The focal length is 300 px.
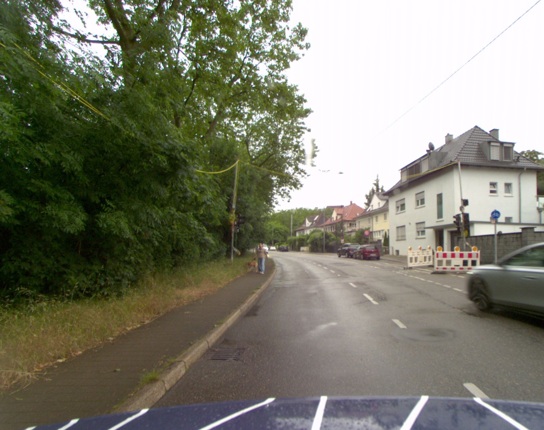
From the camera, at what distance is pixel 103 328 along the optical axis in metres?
4.44

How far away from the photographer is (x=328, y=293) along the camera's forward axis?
9653mm

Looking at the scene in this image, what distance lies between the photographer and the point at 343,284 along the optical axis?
466 inches

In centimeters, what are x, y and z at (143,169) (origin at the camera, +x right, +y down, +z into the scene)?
(-258, -90, 696)

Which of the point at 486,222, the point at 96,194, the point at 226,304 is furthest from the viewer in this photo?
the point at 486,222

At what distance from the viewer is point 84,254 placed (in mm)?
8023

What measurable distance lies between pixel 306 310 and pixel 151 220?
4082 millimetres

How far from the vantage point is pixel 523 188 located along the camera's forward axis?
22011 millimetres

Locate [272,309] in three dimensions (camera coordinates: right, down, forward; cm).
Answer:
(6, 250, 779)

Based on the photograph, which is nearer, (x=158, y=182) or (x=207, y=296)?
(x=158, y=182)

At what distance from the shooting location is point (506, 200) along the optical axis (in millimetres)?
21835

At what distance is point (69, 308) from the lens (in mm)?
7112

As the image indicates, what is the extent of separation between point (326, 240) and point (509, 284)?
4949 centimetres

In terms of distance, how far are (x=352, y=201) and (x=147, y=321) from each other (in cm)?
7393

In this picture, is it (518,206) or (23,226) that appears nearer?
(23,226)

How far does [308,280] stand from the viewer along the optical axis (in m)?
13.4

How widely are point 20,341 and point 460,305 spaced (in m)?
8.57

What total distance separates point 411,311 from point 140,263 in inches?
299

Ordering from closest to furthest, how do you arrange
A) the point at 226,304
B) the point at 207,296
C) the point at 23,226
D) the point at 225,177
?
the point at 23,226 < the point at 226,304 < the point at 207,296 < the point at 225,177

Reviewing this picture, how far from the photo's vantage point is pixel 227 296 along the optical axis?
9524 mm

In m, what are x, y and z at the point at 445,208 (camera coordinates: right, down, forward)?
(14.59, -0.65, 23.09)

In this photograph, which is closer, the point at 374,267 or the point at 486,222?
the point at 374,267

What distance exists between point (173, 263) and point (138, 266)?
364 cm
